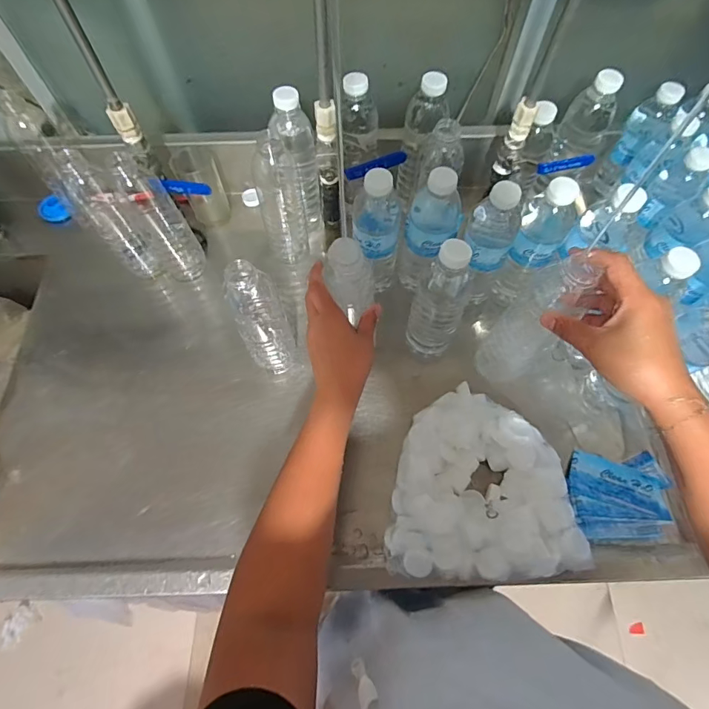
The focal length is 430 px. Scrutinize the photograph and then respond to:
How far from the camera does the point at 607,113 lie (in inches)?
21.99

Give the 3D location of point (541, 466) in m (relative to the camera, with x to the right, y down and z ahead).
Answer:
(0.220, 0.131, 0.501)

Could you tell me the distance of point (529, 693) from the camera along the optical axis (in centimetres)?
24.5

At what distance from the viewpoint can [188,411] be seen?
59.1 centimetres

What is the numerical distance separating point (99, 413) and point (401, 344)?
43.1 centimetres

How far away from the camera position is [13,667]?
1192 millimetres

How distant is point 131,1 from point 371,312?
540 millimetres

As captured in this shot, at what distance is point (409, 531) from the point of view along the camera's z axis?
481 millimetres

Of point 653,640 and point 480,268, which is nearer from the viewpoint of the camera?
point 480,268

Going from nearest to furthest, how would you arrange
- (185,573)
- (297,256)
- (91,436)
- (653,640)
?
(185,573)
(91,436)
(297,256)
(653,640)

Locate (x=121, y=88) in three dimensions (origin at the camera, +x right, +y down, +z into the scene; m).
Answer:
(-0.367, -0.418, 0.669)

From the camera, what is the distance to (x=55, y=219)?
0.714 metres

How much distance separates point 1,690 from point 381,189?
165.3 cm

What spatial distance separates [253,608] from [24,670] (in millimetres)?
1384

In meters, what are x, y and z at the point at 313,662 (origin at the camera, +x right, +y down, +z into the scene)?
(-0.033, 0.244, 0.337)

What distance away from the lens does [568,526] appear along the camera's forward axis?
1.572 ft

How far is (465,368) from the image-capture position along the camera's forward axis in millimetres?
581

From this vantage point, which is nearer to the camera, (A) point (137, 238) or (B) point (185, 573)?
(B) point (185, 573)

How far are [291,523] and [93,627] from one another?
1243 millimetres

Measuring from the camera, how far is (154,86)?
67.8 cm

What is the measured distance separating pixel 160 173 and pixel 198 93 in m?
0.176

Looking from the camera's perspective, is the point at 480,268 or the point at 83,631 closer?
the point at 480,268

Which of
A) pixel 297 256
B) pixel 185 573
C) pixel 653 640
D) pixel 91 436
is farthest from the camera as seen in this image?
pixel 653 640
